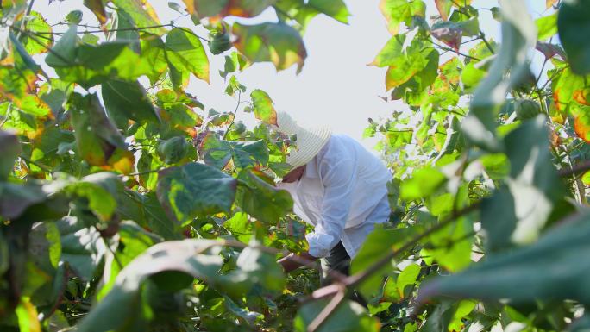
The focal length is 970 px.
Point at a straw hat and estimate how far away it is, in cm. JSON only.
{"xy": [304, 139], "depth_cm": 475.3}
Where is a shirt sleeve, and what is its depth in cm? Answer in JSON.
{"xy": [333, 204], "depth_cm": 468.7}
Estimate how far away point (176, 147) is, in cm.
272.0
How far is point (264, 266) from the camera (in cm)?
191.3
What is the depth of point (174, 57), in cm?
271.5
